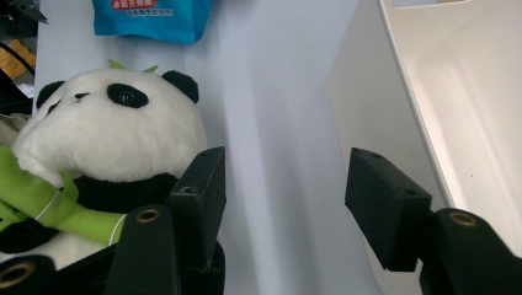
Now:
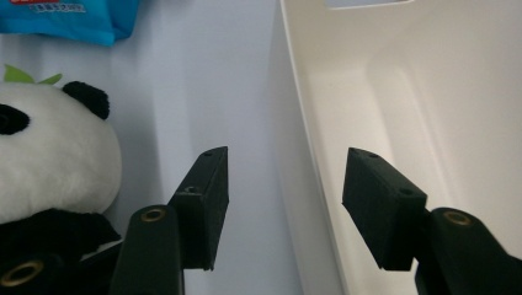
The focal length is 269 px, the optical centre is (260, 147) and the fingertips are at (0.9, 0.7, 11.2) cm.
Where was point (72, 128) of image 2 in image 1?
[178, 107]
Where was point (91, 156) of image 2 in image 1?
[192, 131]
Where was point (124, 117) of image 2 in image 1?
[202, 106]
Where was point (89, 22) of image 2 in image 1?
[174, 24]
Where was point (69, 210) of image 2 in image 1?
[176, 176]
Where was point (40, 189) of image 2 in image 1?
[159, 155]
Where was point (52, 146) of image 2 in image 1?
[167, 120]
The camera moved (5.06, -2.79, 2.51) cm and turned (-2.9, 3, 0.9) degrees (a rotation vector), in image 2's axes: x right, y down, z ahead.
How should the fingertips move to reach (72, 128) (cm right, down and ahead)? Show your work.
In image 1: (178, 107)
Lens distortion: small
With the camera's turn undone = (178, 107) rotated by (2.9, -3, -0.9) degrees = (161, 94)
Parallax in x = 161 − 72 = 89 px
Pixels from centre = 161 − 260 = -99 px
Depth = (focal length × move right − pixels from centre × move ahead) ÷ parallax = (269 × 5.06 − (-99) × 2.51) ÷ 89 = (1361.14 − (-248.49)) ÷ 89 = 1609.63 ÷ 89 = 18.1 cm
Right of the camera ≈ -12.9 cm
Down from the camera ≈ -1.3 cm
From the fingertips = (right, down, depth) − fingertips = (-12.9, -1.3, 18.1) − (0.9, 0.7, 11.2) = (-13.8, -2.0, 6.9) cm
Between the fingers? no
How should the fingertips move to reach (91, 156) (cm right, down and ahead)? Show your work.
In image 1: (192, 131)
Lens distortion: small
With the camera's turn undone = (192, 131) rotated by (2.9, -3, -0.9) degrees = (176, 118)
Parallax in x = 176 − 91 = 85 px
Pixels from centre = 176 − 260 = -84 px
Depth = (focal length × move right − pixels from centre × move ahead) ÷ parallax = (269 × 5.06 − (-84) × 2.51) ÷ 85 = (1361.14 − (-210.84)) ÷ 85 = 1571.98 ÷ 85 = 18.5 cm
Right of the camera ≈ -11.8 cm
Down from the camera ≈ 0.6 cm
From the fingertips = (right, down, depth) − fingertips = (-11.8, 0.6, 18.5) − (0.9, 0.7, 11.2) = (-12.7, -0.1, 7.3) cm
Between the fingers? no
